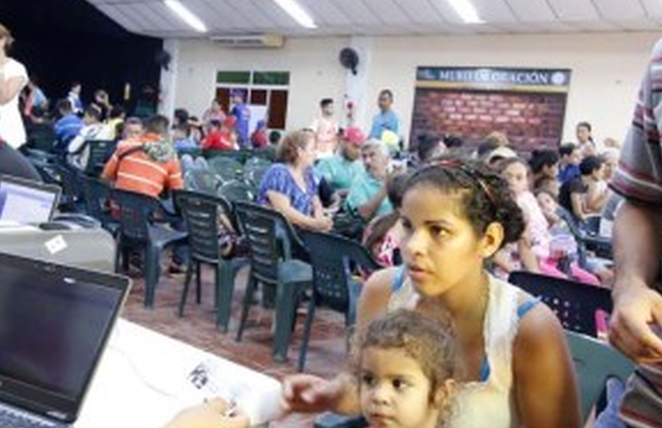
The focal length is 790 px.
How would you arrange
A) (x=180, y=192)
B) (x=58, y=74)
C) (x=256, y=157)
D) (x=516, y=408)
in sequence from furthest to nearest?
(x=58, y=74), (x=256, y=157), (x=180, y=192), (x=516, y=408)

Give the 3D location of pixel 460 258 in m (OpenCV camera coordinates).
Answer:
(0.27, 0.10, 1.69)

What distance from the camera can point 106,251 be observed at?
6.77 feet

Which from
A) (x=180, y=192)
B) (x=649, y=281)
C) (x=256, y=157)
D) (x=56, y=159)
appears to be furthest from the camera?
(x=256, y=157)

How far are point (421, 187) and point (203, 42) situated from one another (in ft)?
56.0

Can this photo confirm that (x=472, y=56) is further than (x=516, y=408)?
Yes

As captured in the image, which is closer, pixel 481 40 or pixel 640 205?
pixel 640 205

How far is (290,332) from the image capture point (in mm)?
4549

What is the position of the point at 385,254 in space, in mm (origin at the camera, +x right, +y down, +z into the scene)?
(258, 203, 3926)

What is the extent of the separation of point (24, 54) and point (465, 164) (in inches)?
733

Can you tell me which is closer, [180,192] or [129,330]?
[129,330]

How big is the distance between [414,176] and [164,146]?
14.2ft

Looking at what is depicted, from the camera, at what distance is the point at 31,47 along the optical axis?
727 inches

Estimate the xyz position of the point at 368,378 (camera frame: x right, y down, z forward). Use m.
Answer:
(0.07, 0.30, 1.45)

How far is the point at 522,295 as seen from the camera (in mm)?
1728

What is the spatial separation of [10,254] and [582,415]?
1.31 metres

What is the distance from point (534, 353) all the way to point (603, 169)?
564 cm

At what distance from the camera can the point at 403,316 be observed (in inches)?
58.1

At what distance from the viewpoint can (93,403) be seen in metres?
1.52

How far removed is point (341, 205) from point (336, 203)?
46 mm

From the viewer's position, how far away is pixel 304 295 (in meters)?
4.86

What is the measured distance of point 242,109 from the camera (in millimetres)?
15609

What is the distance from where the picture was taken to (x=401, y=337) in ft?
4.67
